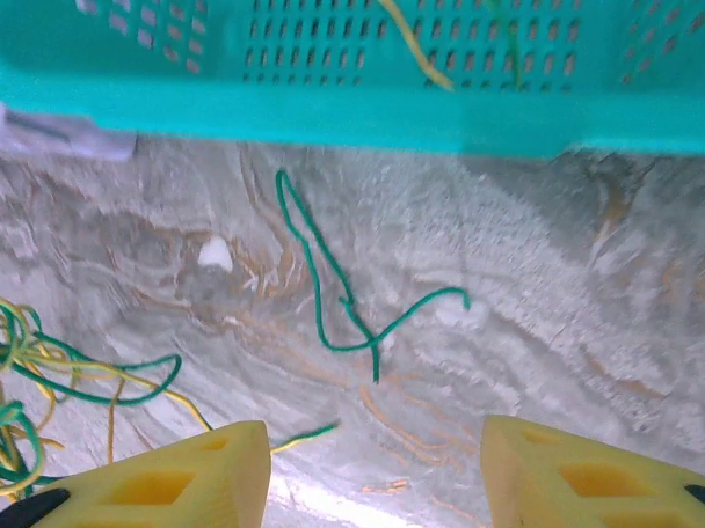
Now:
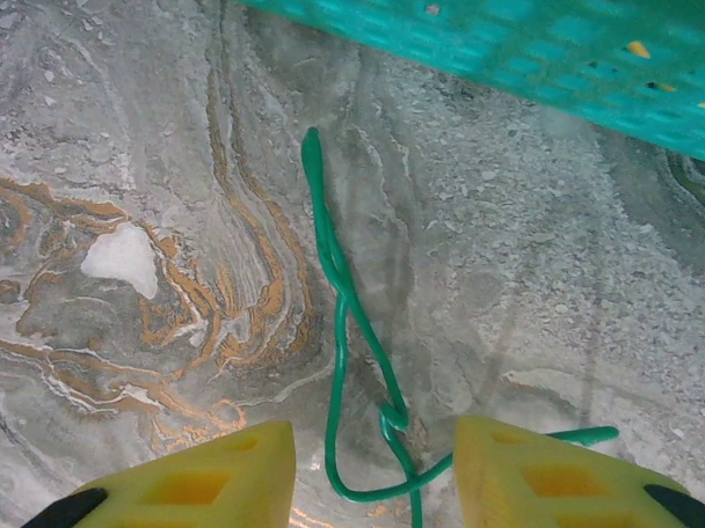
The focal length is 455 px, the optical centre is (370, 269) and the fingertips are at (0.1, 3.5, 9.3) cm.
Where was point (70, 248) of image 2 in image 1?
[191, 254]
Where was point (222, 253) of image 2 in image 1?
[259, 241]
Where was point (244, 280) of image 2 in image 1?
[271, 252]
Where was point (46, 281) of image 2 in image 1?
[184, 272]
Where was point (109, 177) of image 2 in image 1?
[204, 215]
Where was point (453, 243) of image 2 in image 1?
[373, 210]
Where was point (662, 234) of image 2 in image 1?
[493, 177]
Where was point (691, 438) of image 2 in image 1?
[535, 295]
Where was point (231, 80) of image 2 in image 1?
[250, 155]
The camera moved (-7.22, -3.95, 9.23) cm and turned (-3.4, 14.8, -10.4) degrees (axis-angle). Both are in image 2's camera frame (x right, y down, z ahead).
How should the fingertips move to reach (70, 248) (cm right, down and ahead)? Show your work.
Same point in image 1: (191, 254)
Lens distortion: small
Without the rotation = (191, 254) rotated by (3.4, -14.8, 10.4) degrees = (45, 173)
Parallax in y = 173 - 248 = -75 px
Pixels from centre = 173 - 269 = -96 px
Depth = (focal length * move down - pixels from centre * move ahead) / parallax = (455 * (-3.95) - (-96) * 9.23) / (-75) = (-1797.25 - (-886.08)) / (-75) = -911.17 / (-75) = 12.1 cm
Right of the camera ~ -8.1 cm
Down from the camera ~ -0.6 cm
Offset = (right, down, depth) - fingertips = (-8.1, -0.6, 12.1) - (0.1, 3.5, 9.3) = (-8.2, -4.1, 2.8) cm
If I closed now, would that point be between the fingertips? no
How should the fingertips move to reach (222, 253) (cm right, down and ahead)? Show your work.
Same point in image 1: (259, 241)
Lens distortion: small
Without the rotation = (259, 241) rotated by (3.4, -14.8, 10.4) degrees = (133, 176)
Parallax in x = 133 - 222 = -89 px
Pixels from centre = 133 - 370 = -237 px
Depth = (focal length * move right - pixels from centre * move ahead) / parallax = (455 * (-7.22) - (-237) * 9.23) / (-89) = (-3285.1 - (-2187.51)) / (-89) = -1097.59 / (-89) = 12.3 cm
Right of the camera = (x - centre x) * depth / focal length = (222 - 370) * 12.3 / 455 = -4.0 cm
Down from the camera = (y - centre y) * depth / focal length = (253 - 269) * 12.3 / 455 = -0.4 cm
Offset = (right, down, depth) - fingertips = (-4.0, -0.4, 12.3) - (0.1, 3.5, 9.3) = (-4.1, -3.9, 3.0) cm
If I closed now, would that point be between the fingertips? no
